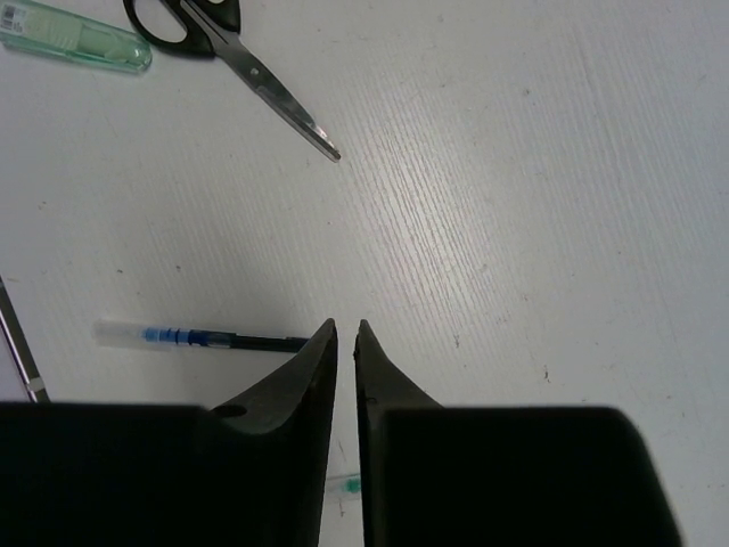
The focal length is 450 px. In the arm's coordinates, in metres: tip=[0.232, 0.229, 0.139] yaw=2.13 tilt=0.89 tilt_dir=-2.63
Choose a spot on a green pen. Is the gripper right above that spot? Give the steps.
Green pen: pixel (34, 27)
Going straight down, the gripper lands at: (342, 307)
Offset right in the image ≈ -0.176 m
Offset up in the image ≈ 0.158 m
Image right, in the arm's axes = (cos(yaw), sin(yaw)) = (cos(2.13), sin(2.13)) = (-0.531, 0.848)
Image up, in the arm's axes = (-sin(yaw), cos(yaw)) = (-0.848, -0.531)
Move = offset right * image right + offset up * image up = -0.176 * (-0.531, 0.848) + 0.158 * (-0.848, -0.531) = (-0.041, -0.233) m
New position = tip + move = (0.232, 0.229) + (-0.041, -0.233) = (0.191, -0.004) m
Distance to move = sqrt((-0.041)^2 + (-0.233)^2) = 0.237 m
Lined up (within 0.02 m)? 0.237 >= 0.02, so no
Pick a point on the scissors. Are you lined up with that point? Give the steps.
Scissors: pixel (211, 23)
Going straight down, the gripper lands at: (342, 307)
Offset right in the image ≈ -0.080 m
Offset up in the image ≈ 0.169 m
Image right, in the arm's axes = (cos(yaw), sin(yaw)) = (cos(2.13), sin(2.13)) = (-0.531, 0.848)
Image up, in the arm's axes = (-sin(yaw), cos(yaw)) = (-0.848, -0.531)
Move = offset right * image right + offset up * image up = -0.080 * (-0.531, 0.848) + 0.169 * (-0.848, -0.531) = (-0.101, -0.158) m
New position = tip + move = (0.232, 0.229) + (-0.101, -0.158) = (0.131, 0.071) m
Distance to move = sqrt((-0.101)^2 + (-0.158)^2) = 0.188 m
Lined up (within 0.02 m)? 0.188 >= 0.02, so no
